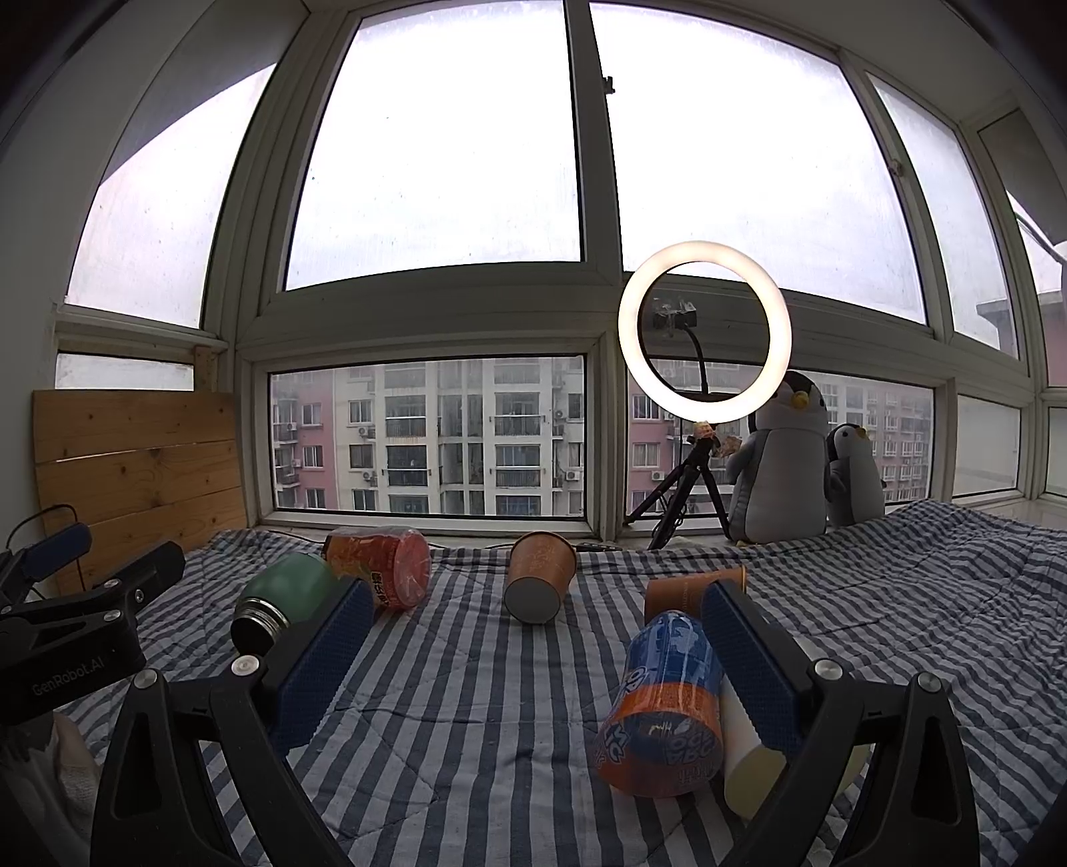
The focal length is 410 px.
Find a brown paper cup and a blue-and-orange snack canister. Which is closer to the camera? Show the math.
Brown paper cup: pixel (542, 564), depth ≈ 39.0 cm
Blue-and-orange snack canister: pixel (657, 745), depth ≈ 15.5 cm
Compare the depths: 15.5 < 39.0
Closer to the camera: blue-and-orange snack canister
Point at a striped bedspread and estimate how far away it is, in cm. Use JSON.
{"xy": [450, 747], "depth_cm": 20.5}
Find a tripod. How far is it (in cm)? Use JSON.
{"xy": [694, 467], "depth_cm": 58.1}
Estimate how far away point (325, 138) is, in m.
0.625
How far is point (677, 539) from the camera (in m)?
0.649
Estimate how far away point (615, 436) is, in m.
0.661
